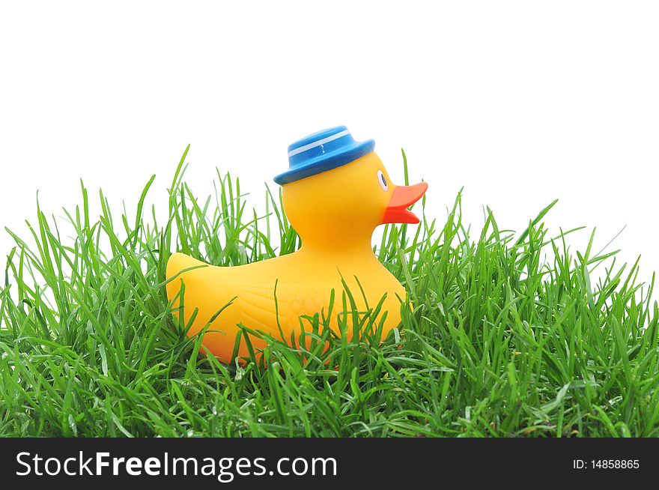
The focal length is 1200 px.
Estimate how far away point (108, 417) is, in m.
0.507
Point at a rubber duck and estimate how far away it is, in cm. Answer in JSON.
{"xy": [321, 261], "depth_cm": 57.2}
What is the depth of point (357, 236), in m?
0.573
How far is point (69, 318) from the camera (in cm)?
58.5
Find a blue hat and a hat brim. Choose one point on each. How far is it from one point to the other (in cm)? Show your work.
Blue hat: at (322, 153), depth ≈ 56.1 cm
Hat brim: at (326, 162), depth ≈ 55.6 cm
Gap across the image ≈ 0.5 cm
Depth gap = 56.1 - 55.6 = 0.5 cm
Total distance = √(gap across the image² + depth gap²) = √(0.5² + 0.5²) = 0.7 cm
